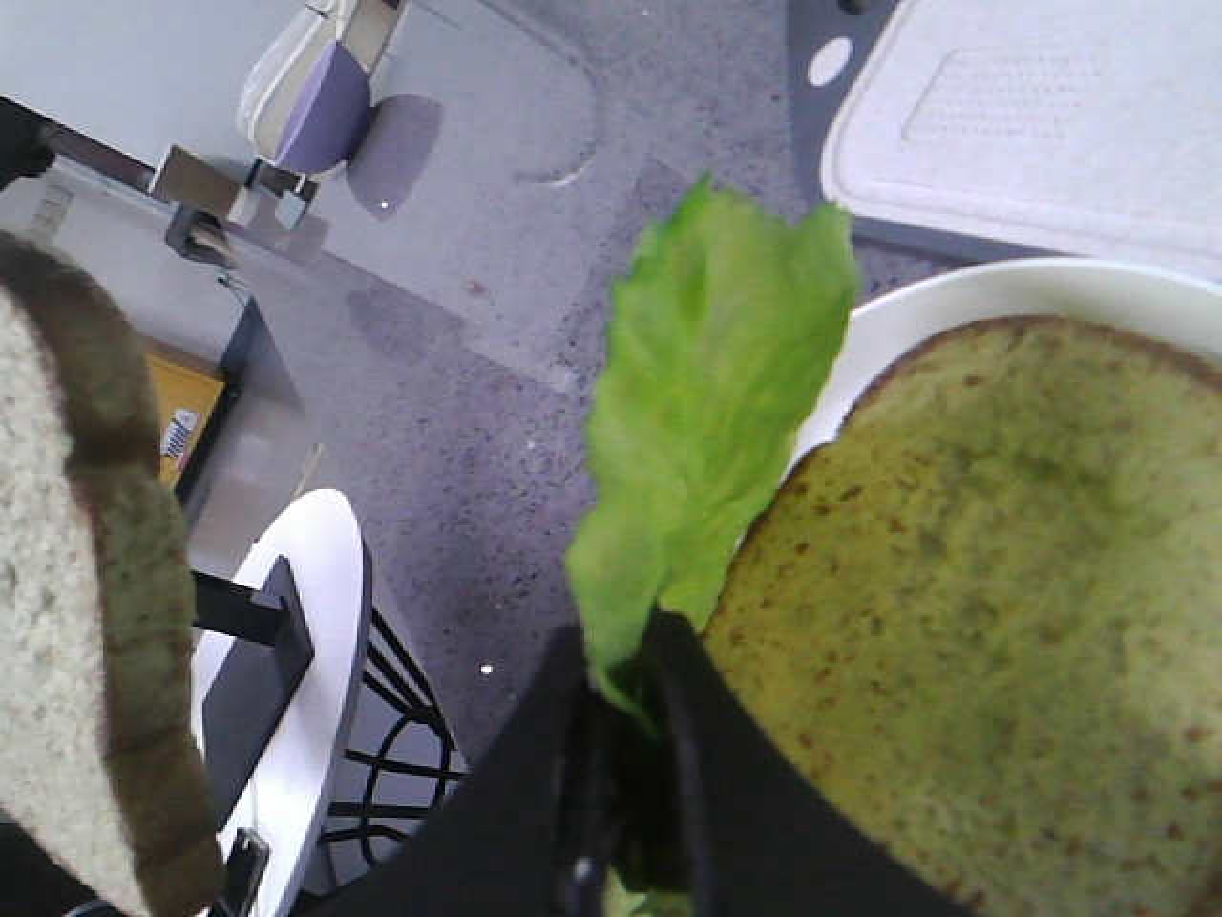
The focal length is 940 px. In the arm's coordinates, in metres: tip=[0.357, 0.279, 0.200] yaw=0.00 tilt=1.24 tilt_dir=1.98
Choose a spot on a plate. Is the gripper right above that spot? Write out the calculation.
Plate: at (1159, 304)
Where the gripper would land: (926, 798)
Gap right in the picture ≈ 0.059 m
Gap up in the picture ≈ 0.063 m
Picture right, in the arm's axes = (cos(yaw), sin(yaw)) = (cos(0.00), sin(0.00)) = (1.000, 0.000)
Picture up, in the arm's axes = (-sin(yaw), cos(yaw)) = (0.000, 1.000)
Move = gap right × picture right + gap up × picture up = 0.059 × (1.000, 0.000) + 0.063 × (0.000, 1.000) = (0.059, 0.063) m
Goal = tip + move = (0.357, 0.279) + (0.059, 0.063) = (0.416, 0.342) m
Length of the move = √(0.059² + 0.063²) = 0.086 m
Lined up (within 0.02 m)? 0.086 ≥ 0.02, so no
